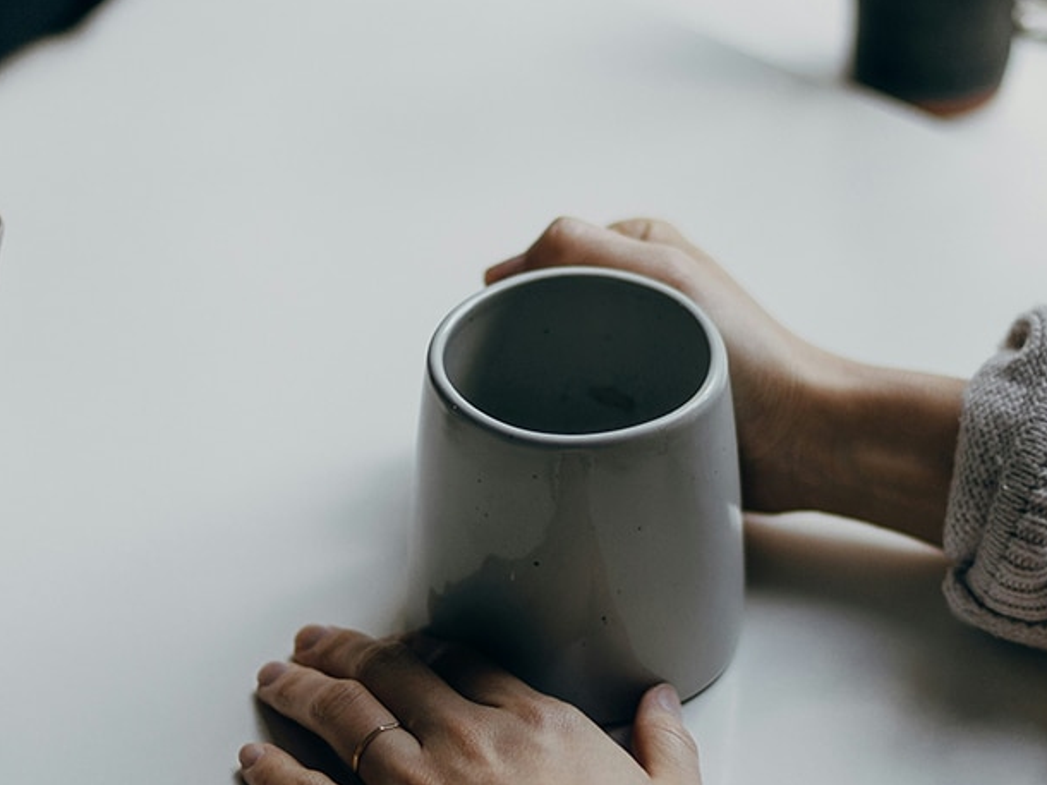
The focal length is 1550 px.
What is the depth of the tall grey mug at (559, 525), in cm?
46.2
